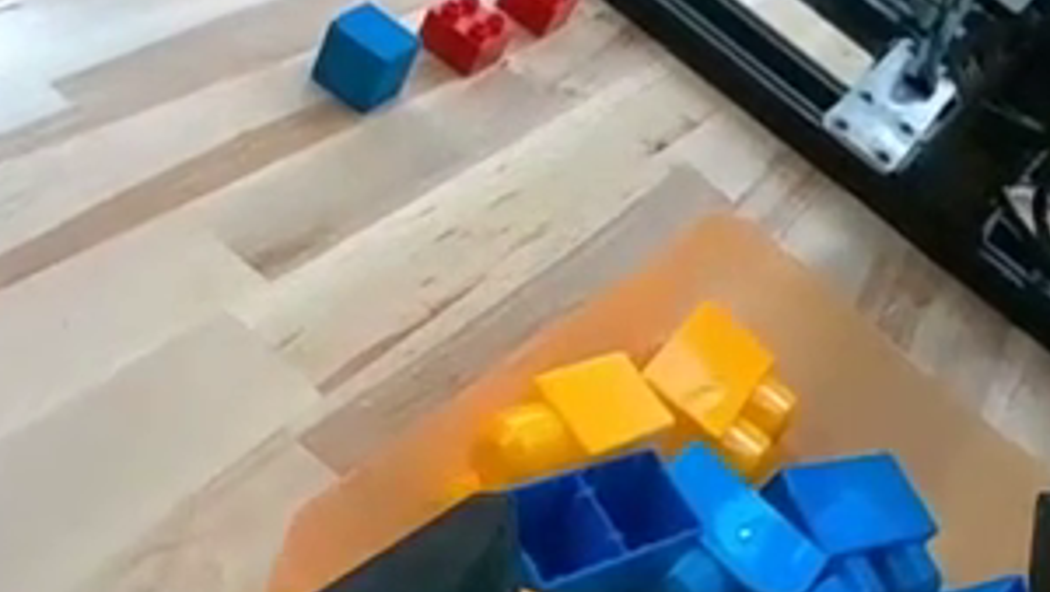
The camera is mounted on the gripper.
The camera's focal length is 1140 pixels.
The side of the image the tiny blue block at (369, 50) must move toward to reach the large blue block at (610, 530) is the right.
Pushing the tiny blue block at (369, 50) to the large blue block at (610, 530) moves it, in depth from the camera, closer
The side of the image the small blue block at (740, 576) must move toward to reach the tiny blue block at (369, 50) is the left.
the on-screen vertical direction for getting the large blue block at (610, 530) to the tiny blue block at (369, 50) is up
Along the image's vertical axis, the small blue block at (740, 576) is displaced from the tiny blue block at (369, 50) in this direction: down.
